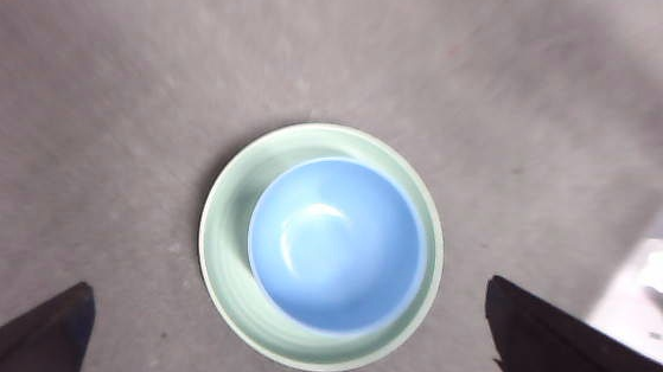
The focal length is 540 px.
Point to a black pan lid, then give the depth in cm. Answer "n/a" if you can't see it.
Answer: n/a
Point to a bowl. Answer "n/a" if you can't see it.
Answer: (337,242)
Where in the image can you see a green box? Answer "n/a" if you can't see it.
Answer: n/a
